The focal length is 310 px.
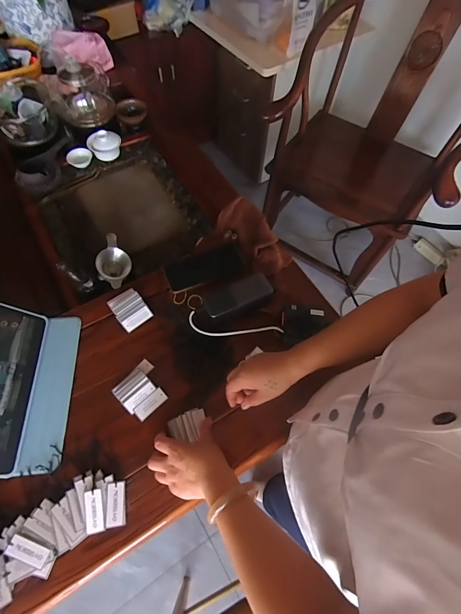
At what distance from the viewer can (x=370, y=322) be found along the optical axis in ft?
1.324

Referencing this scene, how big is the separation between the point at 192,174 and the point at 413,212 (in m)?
0.681

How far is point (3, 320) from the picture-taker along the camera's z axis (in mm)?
541

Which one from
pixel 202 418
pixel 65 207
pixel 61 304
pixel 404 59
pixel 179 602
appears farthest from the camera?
pixel 404 59

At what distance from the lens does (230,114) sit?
5.055 ft

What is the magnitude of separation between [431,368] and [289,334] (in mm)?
356

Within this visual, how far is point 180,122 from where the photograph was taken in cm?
169.6

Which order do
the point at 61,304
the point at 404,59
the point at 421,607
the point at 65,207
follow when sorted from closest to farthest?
the point at 421,607 < the point at 61,304 < the point at 65,207 < the point at 404,59

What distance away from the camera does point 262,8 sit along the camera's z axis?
3.738 ft

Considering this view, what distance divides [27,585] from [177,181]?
0.865 meters

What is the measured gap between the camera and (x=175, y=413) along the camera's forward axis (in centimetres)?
53.4

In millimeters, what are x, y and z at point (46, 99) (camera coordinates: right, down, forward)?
(-511, -578, 856)

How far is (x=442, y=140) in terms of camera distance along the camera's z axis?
131.5 centimetres

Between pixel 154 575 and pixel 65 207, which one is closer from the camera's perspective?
pixel 65 207

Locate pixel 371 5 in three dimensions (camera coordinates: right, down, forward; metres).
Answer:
(0.489, -1.046, 1.068)

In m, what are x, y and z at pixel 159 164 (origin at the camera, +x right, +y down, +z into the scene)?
(-0.199, -0.399, 0.862)

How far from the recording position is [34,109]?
81.2 cm

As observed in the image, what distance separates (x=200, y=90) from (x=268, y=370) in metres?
1.610

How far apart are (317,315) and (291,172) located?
2.883 ft

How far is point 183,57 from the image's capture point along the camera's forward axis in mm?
1450

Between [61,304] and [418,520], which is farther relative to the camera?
[61,304]

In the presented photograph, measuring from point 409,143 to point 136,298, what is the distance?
1.385 m

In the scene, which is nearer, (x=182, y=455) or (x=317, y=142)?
(x=182, y=455)
